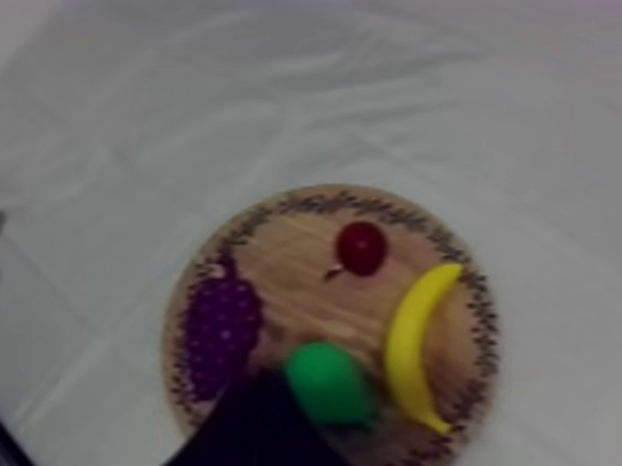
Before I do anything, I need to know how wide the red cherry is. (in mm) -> 46 millimetres
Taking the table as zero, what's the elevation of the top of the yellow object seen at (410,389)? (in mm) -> 40 millimetres
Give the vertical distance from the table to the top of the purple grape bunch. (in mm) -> 50 millimetres
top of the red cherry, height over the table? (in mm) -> 41 millimetres
